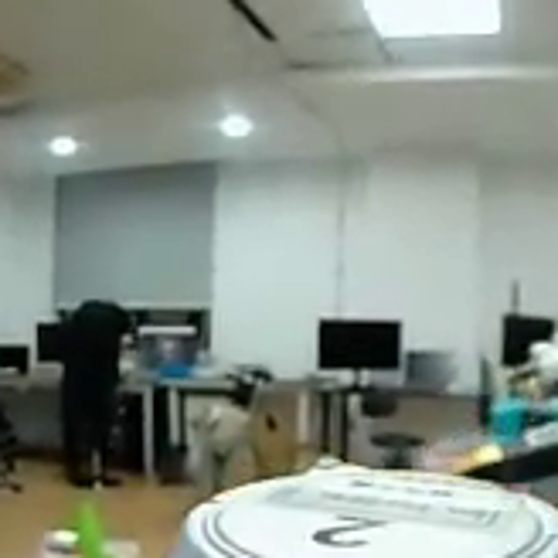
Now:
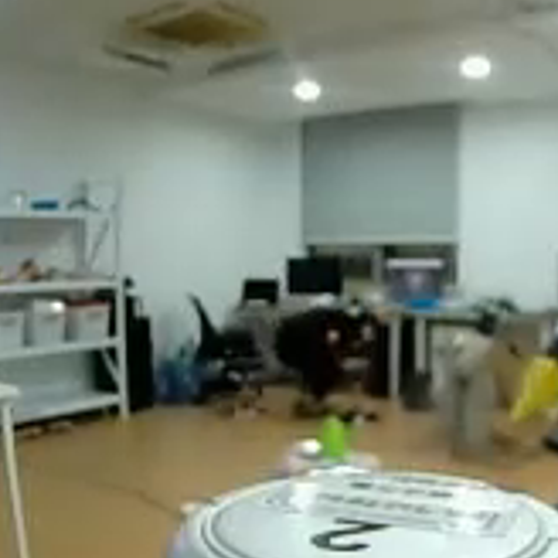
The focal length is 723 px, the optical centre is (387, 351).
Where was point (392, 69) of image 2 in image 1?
[153, 125]
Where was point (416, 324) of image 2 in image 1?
[170, 394]
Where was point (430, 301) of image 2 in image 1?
[183, 369]
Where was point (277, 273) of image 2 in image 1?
[27, 340]
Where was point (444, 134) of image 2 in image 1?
[200, 194]
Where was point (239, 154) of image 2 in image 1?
out of view
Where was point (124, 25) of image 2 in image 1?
out of view
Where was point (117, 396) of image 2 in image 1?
out of view
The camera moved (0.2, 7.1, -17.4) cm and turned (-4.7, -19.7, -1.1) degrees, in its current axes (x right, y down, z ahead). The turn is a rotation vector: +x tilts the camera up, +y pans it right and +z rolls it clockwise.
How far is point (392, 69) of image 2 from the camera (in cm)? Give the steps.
In image 1: (153, 125)
Lens distortion: too large to triangulate
Depth ≈ 488.5 cm
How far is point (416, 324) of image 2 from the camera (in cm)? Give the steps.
In image 1: (170, 394)
Lens distortion: too large to triangulate
Depth ≈ 571.4 cm
